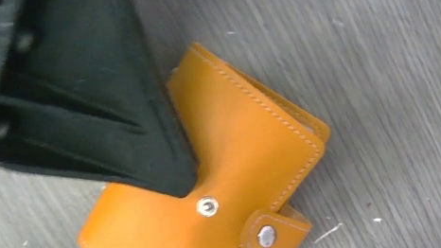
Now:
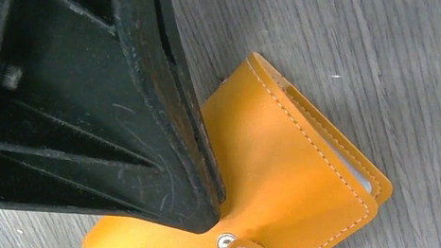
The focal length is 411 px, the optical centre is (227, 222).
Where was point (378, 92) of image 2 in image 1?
[267, 39]
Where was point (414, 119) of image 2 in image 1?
[302, 56]
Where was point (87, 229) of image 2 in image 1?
[45, 215]
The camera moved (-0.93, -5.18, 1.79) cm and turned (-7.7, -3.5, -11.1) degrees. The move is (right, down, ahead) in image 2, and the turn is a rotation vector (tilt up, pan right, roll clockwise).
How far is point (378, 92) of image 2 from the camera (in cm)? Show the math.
In image 1: (267, 39)
Lens distortion: small
Without the rotation = (267, 39) rotated by (7.7, 3.5, 11.1) degrees = (339, -19)
Disparity in y = -19 - 92 = -111 px
Pixels from centre = -19 - 222 = -241 px
Depth = (focal length * move down - pixels from centre * move ahead) / disparity = (411 * (-5.18) - (-241) * 1.79) / (-111) = (-2128.98 - (-431.39)) / (-111) = -1697.59 / (-111) = 15.3 cm
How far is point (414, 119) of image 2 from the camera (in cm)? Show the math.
In image 1: (302, 56)
Lens distortion: small
Without the rotation = (302, 56) rotated by (7.7, 3.5, 11.1) degrees = (373, 7)
Disparity in y = 7 - 119 = -112 px
Pixels from centre = 7 - 222 = -215 px
Depth = (focal length * move down - pixels from centre * move ahead) / disparity = (411 * (-5.18) - (-215) * 1.79) / (-112) = (-2128.98 - (-384.85)) / (-112) = -1744.13 / (-112) = 15.6 cm
